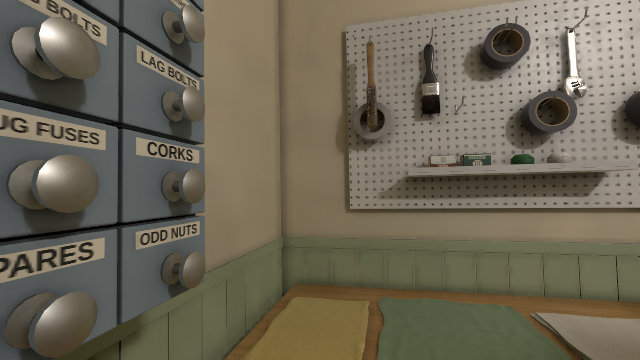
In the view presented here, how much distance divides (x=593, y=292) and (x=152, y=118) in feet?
3.73

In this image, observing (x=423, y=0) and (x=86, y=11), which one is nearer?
(x=86, y=11)

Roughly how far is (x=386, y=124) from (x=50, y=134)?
0.81 m

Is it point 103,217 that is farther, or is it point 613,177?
point 613,177

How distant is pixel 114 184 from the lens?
0.21 metres

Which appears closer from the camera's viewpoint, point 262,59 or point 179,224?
point 179,224

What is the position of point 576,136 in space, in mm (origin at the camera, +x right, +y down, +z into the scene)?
(730, -124, 810)

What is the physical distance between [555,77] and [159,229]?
1.06 m

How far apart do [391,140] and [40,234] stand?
33.96 inches

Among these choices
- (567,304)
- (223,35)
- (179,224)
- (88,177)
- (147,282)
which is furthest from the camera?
(567,304)

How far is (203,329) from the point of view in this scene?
564 mm

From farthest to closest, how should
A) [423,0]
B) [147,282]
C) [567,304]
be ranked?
[423,0], [567,304], [147,282]

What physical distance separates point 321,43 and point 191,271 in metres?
0.95

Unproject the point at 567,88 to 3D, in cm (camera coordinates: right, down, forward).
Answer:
(69.3, -25.6, 79.6)

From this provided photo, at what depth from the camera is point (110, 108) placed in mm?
206

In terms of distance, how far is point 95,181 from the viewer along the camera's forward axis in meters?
0.17

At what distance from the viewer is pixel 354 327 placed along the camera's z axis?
25.51 inches

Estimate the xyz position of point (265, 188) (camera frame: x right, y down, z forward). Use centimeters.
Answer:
(-17.0, 2.7, 88.9)

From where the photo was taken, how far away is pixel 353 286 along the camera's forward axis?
3.114 feet

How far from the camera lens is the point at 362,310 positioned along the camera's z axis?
2.413 ft

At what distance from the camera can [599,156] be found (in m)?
0.80

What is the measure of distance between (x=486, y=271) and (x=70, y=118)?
1.00m

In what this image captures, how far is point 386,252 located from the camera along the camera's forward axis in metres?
0.93
